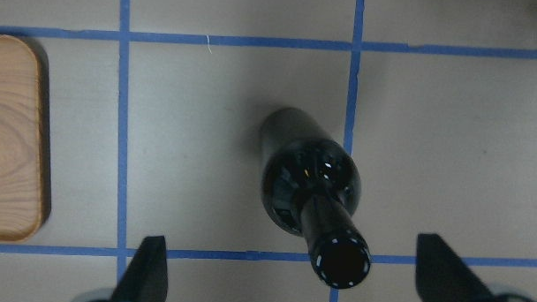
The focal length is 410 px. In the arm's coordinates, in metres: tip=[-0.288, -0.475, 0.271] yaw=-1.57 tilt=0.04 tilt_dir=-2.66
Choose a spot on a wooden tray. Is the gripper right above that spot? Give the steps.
Wooden tray: at (10, 126)
Going straight down, the gripper lands at: (264, 115)
Gap right in the picture ≈ -0.270 m
Gap up in the picture ≈ -0.009 m
Picture right, in the arm's axes = (cos(yaw), sin(yaw)) = (cos(-1.57), sin(-1.57)) = (0.001, -1.000)
Picture up, in the arm's axes = (-sin(yaw), cos(yaw)) = (1.000, 0.001)
Move = gap right × picture right + gap up × picture up = -0.270 × (0.001, -1.000) + (-0.009) × (1.000, 0.001) = (-0.009, 0.270) m
New position = tip + move = (-0.288, -0.475) + (-0.009, 0.270) = (-0.297, -0.205) m
Length of the move = √((-0.009)² + 0.270²) = 0.270 m
Lined up (within 0.02 m)? 0.270 ≥ 0.02, so no
